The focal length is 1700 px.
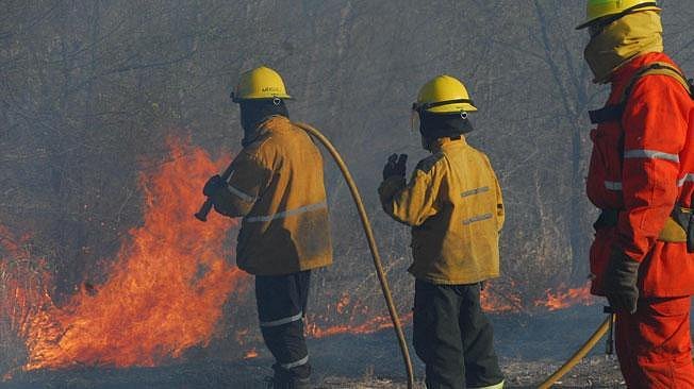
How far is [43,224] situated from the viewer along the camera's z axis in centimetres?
1969

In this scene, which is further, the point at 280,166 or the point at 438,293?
the point at 280,166

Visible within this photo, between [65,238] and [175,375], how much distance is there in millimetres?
6525

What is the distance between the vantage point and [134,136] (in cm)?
1989

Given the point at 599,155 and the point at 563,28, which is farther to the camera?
the point at 563,28

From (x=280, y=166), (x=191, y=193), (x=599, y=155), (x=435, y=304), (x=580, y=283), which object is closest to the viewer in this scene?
(x=599, y=155)

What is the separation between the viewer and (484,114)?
23.3 metres

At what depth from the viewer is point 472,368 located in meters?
9.36

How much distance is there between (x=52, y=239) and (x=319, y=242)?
344 inches

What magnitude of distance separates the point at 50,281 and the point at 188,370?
5636mm

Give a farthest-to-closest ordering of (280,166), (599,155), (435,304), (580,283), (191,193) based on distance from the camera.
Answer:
(580,283), (191,193), (280,166), (435,304), (599,155)

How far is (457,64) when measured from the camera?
23.7 meters

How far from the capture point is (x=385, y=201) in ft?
29.1

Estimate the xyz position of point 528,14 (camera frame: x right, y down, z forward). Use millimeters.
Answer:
(2455, -2441, 22969)

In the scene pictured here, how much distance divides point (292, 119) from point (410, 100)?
1944mm

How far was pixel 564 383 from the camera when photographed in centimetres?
1145

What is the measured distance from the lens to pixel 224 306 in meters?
17.8

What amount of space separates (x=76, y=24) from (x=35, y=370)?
6645mm

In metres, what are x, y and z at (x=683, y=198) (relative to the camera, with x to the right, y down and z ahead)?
(1.40, 0.02, 7.07)

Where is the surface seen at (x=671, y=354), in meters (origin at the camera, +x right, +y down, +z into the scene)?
(1.32, 0.65, 6.91)

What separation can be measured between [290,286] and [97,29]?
10.6 metres

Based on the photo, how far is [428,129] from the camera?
30.5 ft

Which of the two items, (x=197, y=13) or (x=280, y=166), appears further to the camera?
(x=197, y=13)
